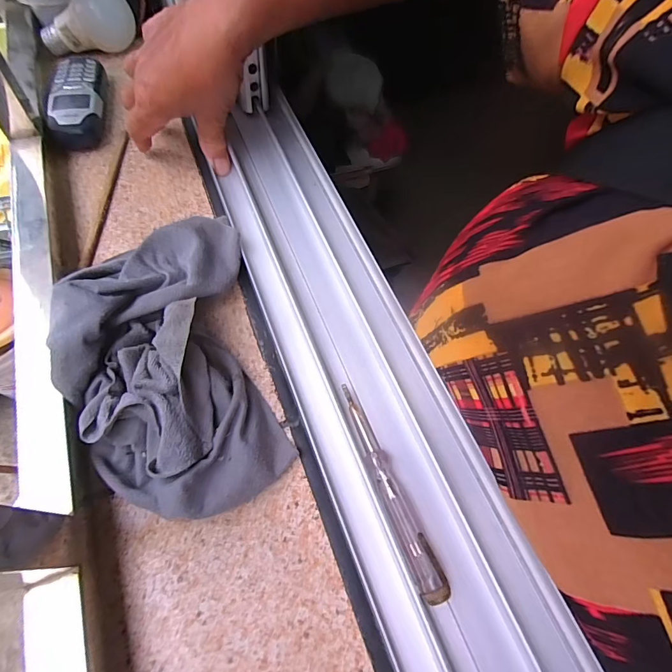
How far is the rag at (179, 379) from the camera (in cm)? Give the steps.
Opposite edges: (146, 237), (219, 514)
Actual size ≈ 18.5 cm
Apparent size = sqrt((219 - 146)^2 + (514 - 237)^2) = 286 px
Focal length ≈ 390 px
Depth = focal length * actual size / apparent size = 390 * 18.5 / 286 = 25.2 cm
